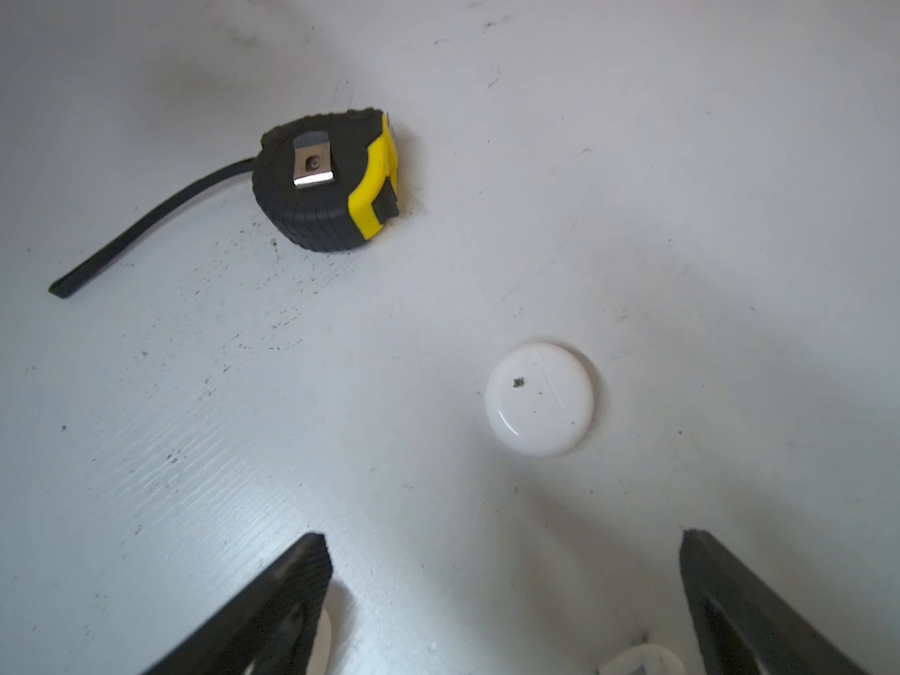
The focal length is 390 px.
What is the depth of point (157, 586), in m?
0.163
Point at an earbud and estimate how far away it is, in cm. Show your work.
Pixel: (639, 660)
Edges: (602, 665), (683, 665)
Apparent size = 683 − 602 = 81 px
Real size ≈ 3.2 cm
Depth = focal length × real size / apparent size = 390 × 3.2 / 81 = 15.4 cm
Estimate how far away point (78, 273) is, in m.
0.205
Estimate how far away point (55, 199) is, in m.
0.228
